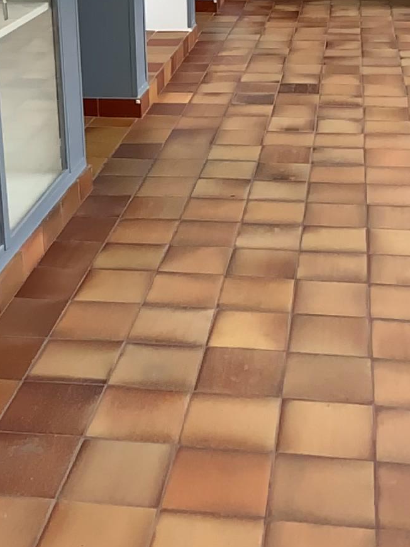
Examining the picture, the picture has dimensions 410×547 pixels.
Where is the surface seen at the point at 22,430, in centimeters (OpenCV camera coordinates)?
(-48, 41, 271)

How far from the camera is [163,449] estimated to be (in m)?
2.63

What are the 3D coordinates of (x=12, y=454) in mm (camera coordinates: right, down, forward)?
(-488, 453, 2614)

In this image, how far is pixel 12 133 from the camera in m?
3.91

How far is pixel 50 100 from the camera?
3.99 metres

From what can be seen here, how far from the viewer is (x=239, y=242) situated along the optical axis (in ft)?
12.6

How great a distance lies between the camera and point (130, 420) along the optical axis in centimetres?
275

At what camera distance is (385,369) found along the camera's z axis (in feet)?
9.80

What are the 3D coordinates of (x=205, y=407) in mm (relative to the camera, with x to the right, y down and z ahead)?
(2, 360, 2814)

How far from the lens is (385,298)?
11.2 feet

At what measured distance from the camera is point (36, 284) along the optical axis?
353cm

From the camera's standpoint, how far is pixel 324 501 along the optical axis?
96.3 inches

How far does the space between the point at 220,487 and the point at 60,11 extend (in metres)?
2.12
